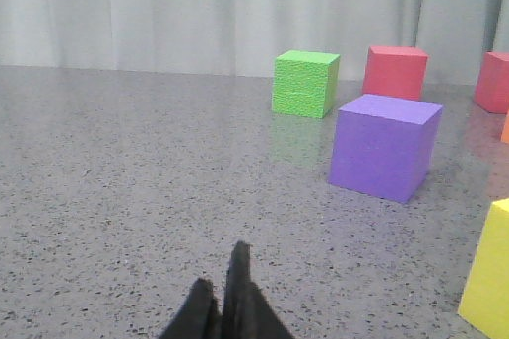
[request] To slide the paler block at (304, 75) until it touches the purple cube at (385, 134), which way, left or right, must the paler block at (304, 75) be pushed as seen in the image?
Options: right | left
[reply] right
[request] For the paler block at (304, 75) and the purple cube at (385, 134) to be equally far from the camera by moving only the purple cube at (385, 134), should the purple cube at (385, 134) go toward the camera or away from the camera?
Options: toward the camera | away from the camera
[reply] away from the camera
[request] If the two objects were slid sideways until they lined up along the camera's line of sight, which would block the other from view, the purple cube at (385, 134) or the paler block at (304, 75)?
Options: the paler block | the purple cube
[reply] the purple cube
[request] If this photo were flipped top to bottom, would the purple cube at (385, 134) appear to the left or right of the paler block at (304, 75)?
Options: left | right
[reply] right
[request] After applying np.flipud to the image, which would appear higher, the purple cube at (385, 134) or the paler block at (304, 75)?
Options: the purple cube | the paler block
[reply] the purple cube
